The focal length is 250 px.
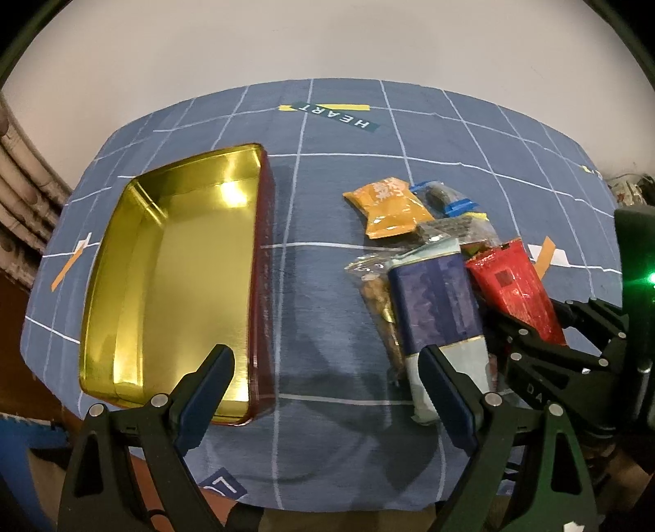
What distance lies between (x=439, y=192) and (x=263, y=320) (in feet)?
0.633

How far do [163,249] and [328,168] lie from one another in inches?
7.86

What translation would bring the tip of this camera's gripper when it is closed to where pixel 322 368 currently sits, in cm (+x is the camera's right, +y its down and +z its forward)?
(-0.3, 3.1, 4.6)

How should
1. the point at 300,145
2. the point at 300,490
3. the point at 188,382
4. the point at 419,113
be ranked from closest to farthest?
the point at 188,382, the point at 300,490, the point at 300,145, the point at 419,113

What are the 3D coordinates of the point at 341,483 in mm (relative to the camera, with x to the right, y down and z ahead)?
(11, 149, 138)

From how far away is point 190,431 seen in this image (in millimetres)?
63

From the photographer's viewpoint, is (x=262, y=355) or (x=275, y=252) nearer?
(x=262, y=355)

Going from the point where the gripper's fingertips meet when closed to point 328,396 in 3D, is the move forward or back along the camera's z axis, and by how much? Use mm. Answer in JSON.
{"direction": "forward", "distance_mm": 38}

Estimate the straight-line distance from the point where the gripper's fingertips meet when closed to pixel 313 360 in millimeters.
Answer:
56

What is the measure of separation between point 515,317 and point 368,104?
0.354 meters

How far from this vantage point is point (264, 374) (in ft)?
0.503

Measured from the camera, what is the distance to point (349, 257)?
0.213 meters

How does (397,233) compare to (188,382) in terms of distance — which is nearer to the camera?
(188,382)

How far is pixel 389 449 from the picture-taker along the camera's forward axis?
0.484 ft

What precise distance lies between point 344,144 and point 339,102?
0.122 m

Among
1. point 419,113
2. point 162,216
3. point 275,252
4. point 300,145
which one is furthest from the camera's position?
point 419,113

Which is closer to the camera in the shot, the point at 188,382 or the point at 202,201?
the point at 188,382

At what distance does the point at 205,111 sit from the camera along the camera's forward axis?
0.348 m

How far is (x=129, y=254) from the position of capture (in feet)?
0.723

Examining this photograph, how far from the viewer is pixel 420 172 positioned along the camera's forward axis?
253 millimetres

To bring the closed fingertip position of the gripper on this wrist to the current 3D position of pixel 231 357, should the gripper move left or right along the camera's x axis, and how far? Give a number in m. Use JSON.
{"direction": "left", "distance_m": 0.042}

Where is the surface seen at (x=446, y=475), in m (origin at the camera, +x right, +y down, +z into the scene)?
(0.092, 0.152, 0.133)

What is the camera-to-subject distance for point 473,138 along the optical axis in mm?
285

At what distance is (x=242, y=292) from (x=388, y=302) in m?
0.118

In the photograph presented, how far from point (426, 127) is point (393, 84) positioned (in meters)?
0.155

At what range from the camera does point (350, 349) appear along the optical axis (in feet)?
0.595

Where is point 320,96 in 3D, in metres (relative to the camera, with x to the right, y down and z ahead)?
(-0.009, -0.295, 0.334)
